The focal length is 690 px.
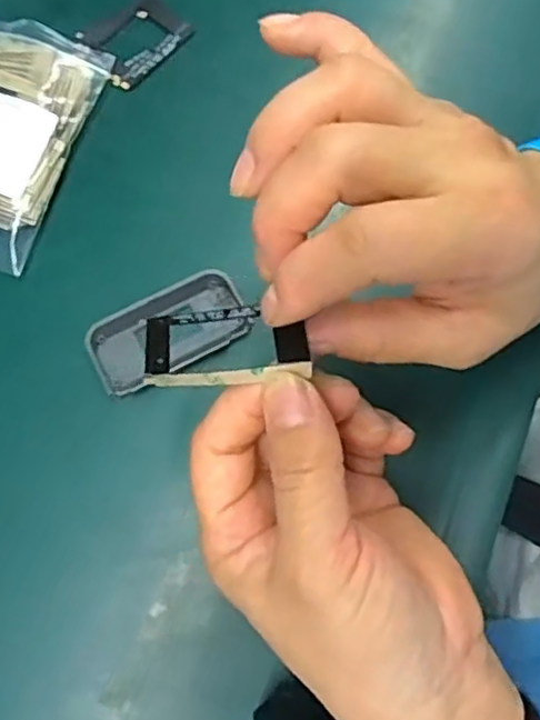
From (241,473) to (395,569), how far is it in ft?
0.18

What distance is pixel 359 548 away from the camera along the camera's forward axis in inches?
8.07

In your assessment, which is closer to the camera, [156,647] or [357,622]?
[357,622]

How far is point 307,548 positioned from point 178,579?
123 millimetres

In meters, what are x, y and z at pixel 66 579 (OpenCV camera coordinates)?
(-0.090, 0.096, 0.305)

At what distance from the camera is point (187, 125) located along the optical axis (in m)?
0.37

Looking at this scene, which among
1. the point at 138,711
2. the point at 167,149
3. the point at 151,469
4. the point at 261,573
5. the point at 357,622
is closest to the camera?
the point at 357,622

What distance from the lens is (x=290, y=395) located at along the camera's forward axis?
214 millimetres

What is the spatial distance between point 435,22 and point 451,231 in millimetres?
260

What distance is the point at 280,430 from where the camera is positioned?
214 mm

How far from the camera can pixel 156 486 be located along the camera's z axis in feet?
1.06

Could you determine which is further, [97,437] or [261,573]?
[97,437]

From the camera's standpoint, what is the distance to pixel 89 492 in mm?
319

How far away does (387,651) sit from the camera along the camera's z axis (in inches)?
7.98

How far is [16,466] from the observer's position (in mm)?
317

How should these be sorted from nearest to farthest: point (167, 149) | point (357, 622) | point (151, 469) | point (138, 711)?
point (357, 622)
point (138, 711)
point (151, 469)
point (167, 149)

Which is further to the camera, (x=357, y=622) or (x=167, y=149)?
(x=167, y=149)

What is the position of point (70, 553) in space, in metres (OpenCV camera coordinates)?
(-0.089, 0.086, 0.309)

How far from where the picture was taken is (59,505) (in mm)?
315

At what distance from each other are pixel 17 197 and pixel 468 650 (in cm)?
27.6

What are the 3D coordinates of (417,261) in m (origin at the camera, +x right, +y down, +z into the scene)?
(0.040, -0.027, 0.190)

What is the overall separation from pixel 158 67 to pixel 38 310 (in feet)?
0.51
